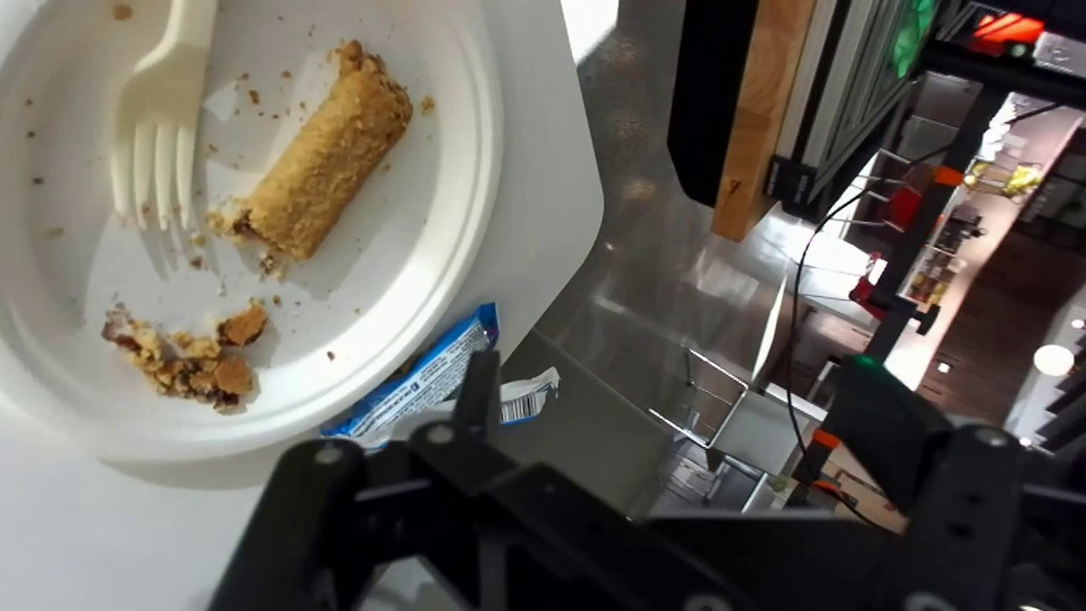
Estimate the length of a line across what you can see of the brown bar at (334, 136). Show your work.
True size ~ 8.5 cm
Opposite edges: (254, 242), (386, 69)
Size in pixels = sqrt((386 - 254)**2 + (242 - 69)**2) = 218 px
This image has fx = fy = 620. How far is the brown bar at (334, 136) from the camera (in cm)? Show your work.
Depth = focal length * true size / size in pixels = 620 * 8.5 / 218 = 24.2 cm
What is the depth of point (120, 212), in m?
0.198
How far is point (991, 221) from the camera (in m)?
4.001
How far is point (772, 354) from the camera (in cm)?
504.9
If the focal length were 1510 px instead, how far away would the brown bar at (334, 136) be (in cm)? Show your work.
Depth = focal length * true size / size in pixels = 1510 * 8.5 / 218 = 58.9 cm
